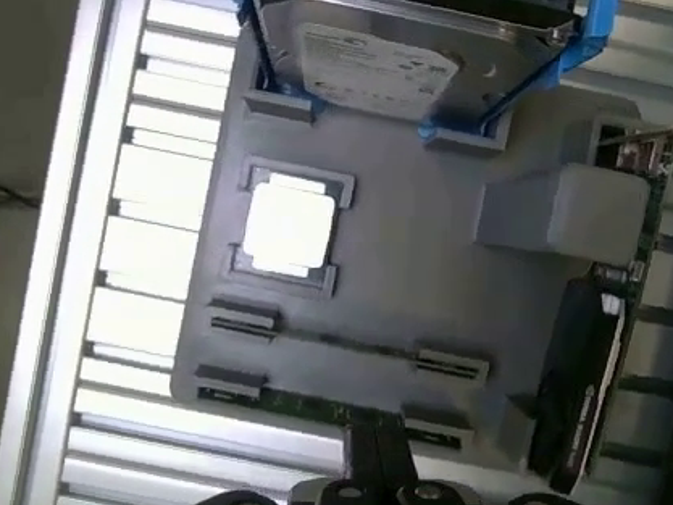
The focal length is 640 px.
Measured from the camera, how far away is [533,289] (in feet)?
1.11

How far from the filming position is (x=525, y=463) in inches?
11.97

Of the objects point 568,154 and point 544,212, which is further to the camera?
point 568,154

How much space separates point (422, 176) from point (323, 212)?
2.23 inches

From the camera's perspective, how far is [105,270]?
34.8 centimetres

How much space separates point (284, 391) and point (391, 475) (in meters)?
0.23

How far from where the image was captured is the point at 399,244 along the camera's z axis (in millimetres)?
337

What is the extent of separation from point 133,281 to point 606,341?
0.789 feet

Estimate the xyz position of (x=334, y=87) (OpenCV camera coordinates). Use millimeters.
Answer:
(-1, -75, 289)

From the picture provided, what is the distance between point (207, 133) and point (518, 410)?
21.7cm

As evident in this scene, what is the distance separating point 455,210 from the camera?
33.6cm

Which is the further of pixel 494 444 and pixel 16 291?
pixel 16 291

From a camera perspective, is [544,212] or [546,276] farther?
[546,276]

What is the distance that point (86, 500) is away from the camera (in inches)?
13.90

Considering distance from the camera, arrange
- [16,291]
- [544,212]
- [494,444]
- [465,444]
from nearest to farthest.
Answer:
1. [544,212]
2. [465,444]
3. [494,444]
4. [16,291]

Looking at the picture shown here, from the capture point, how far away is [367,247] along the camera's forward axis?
336 millimetres

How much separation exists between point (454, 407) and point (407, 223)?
10.1cm

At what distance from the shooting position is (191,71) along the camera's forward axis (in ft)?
1.12

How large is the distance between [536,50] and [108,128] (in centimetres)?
23.4

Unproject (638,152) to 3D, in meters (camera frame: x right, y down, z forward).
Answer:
(0.131, -0.043, 0.276)

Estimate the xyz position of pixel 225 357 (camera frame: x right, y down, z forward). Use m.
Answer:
(-0.059, 0.056, 0.339)

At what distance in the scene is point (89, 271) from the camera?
345 mm

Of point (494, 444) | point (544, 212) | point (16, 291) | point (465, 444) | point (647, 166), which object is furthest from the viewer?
point (16, 291)
